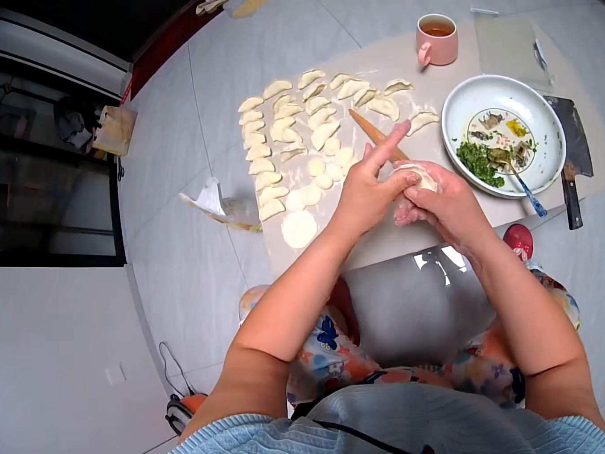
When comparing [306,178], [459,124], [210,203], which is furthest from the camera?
[210,203]

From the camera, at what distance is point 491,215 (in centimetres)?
38.9

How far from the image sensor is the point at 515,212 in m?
0.385

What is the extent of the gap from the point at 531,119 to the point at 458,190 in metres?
0.336

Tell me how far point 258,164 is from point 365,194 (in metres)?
0.366

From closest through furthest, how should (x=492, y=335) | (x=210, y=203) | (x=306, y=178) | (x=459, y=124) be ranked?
(x=492, y=335)
(x=459, y=124)
(x=306, y=178)
(x=210, y=203)

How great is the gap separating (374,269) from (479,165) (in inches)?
19.88

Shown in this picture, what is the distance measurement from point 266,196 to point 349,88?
0.292 meters

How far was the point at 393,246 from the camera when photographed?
0.475m

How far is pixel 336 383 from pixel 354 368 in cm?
5.4

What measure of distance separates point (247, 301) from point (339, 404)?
0.221 metres

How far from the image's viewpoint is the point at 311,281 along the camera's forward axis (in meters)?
0.323

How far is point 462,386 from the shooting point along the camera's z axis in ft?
1.218

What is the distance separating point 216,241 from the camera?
42.95 inches

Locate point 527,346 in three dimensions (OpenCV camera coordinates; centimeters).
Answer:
(27.2, 14.5, 23.0)

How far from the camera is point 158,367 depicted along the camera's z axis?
1.266 meters

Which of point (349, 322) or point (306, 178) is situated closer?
point (306, 178)

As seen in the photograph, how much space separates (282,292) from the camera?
0.335 meters

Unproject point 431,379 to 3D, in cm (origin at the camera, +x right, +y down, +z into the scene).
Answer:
(22.3, 27.1, 39.6)

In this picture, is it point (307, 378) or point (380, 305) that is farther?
point (380, 305)

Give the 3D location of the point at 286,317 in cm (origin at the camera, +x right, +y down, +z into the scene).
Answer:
(-2.1, 10.9, 32.4)

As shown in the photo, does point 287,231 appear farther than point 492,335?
Yes

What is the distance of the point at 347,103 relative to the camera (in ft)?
1.776
